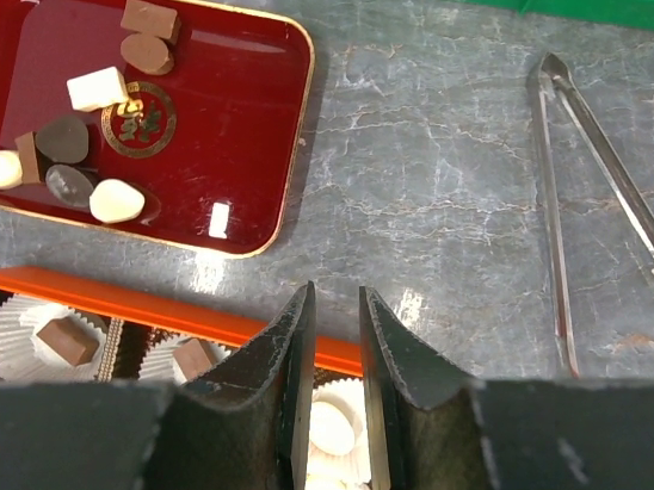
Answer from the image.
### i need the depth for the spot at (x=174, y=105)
335 millimeters

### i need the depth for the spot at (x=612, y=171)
318 millimeters

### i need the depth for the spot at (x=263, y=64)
330 millimeters

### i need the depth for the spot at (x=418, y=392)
72 millimeters

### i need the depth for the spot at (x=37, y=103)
344 millimeters

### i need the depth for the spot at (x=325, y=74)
331 millimeters

